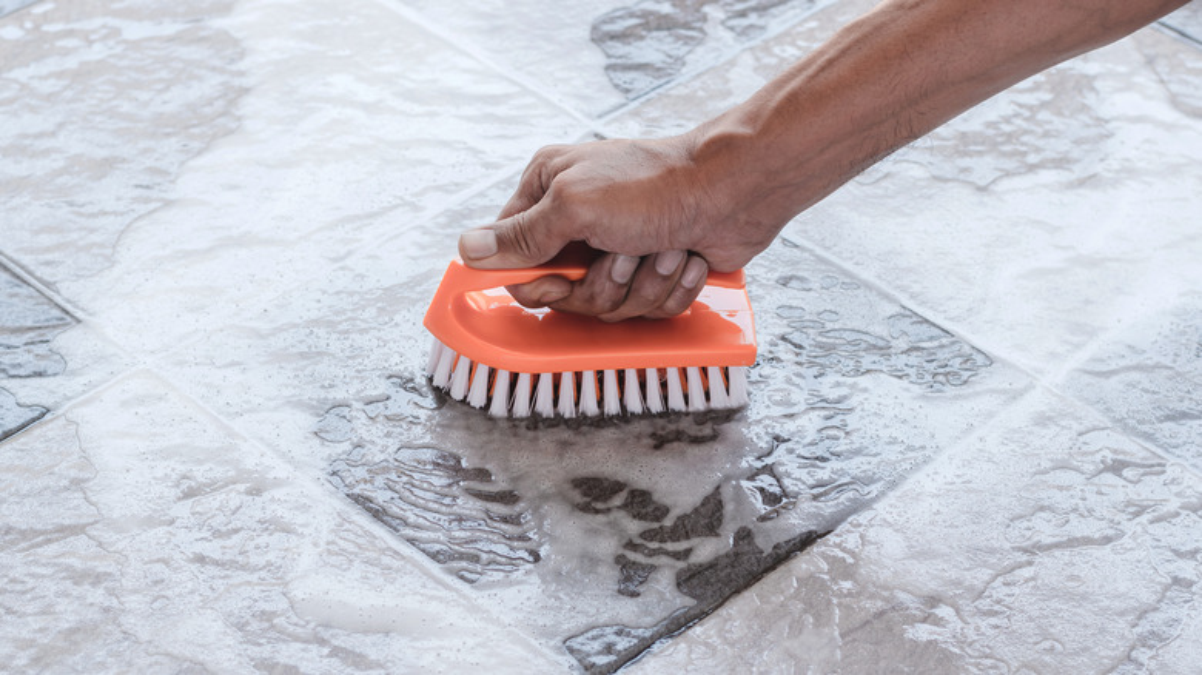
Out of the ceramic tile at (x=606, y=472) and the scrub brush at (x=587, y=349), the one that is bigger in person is the ceramic tile.
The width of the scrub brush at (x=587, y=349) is 6.8cm.
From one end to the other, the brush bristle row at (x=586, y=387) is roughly 14.5cm.
